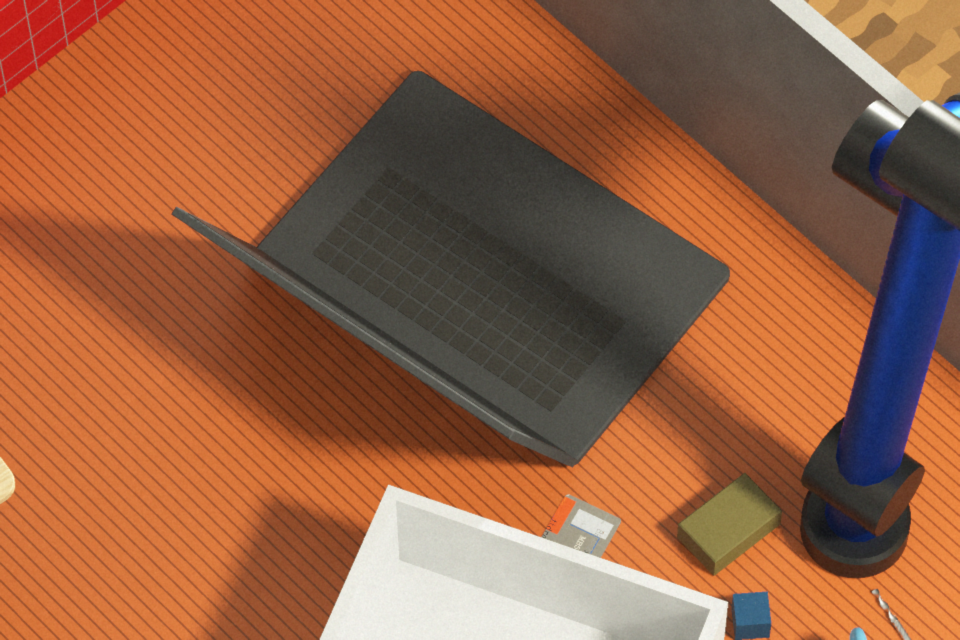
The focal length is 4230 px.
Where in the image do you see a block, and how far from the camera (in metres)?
[729,524], 3.607 metres

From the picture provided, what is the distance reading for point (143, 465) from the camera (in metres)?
3.672

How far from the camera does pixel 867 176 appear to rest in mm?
3358

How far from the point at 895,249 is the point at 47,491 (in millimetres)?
829

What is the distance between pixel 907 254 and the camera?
10.633 ft

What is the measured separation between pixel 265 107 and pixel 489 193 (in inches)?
8.90

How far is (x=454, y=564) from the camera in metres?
3.588

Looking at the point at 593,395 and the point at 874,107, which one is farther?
the point at 593,395

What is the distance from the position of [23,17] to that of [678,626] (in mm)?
819

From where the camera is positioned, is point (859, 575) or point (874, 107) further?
point (859, 575)

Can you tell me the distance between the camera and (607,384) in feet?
12.114

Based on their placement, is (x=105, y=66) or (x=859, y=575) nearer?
(x=859, y=575)

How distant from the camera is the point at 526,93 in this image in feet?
12.626

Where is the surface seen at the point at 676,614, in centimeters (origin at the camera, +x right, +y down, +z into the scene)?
(16.3, 24.4, 350.5)

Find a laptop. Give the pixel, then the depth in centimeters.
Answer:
(487, 269), 374.7 centimeters

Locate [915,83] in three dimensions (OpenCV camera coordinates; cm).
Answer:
(50.2, -27.3, 488.2)

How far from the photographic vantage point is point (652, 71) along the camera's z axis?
3.797m

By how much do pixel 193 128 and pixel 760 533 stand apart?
65.0cm

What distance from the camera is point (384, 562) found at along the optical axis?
11.687ft
